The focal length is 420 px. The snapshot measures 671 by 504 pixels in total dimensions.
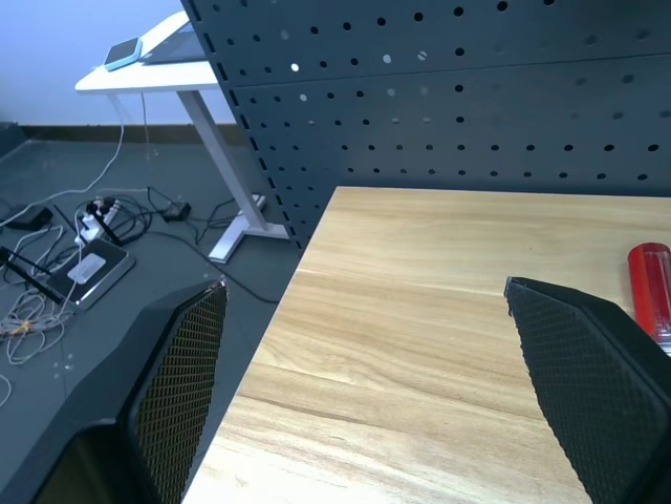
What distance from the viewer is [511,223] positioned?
0.984ft

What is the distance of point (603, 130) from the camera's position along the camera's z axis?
0.868 ft

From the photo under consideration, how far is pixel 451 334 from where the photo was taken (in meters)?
0.253

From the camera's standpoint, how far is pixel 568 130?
0.273 metres

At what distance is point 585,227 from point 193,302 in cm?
28.4

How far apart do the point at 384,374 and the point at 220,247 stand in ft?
3.773

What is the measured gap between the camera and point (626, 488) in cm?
6.3

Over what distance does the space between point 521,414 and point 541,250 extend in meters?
0.116

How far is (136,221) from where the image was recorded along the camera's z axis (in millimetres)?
1575

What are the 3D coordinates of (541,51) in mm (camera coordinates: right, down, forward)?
(122, -120, 242)

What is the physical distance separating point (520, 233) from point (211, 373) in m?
0.260

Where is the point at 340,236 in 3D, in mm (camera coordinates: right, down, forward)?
(4, -14, 335)

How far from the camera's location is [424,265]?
295 mm

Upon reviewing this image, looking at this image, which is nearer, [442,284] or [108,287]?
[442,284]

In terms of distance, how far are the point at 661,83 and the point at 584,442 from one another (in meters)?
0.252

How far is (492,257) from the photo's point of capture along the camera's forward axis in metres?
0.284

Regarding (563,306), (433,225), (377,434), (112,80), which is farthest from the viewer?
(112,80)

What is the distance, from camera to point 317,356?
0.265 m

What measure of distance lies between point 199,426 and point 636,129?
0.302 meters

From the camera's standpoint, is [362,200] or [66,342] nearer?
[362,200]

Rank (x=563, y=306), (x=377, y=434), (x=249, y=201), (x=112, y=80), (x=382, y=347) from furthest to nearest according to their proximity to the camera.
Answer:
1. (x=249, y=201)
2. (x=112, y=80)
3. (x=382, y=347)
4. (x=377, y=434)
5. (x=563, y=306)

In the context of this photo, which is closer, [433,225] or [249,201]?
[433,225]

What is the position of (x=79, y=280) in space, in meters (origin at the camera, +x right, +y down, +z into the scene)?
(-0.842, 0.089, 1.345)
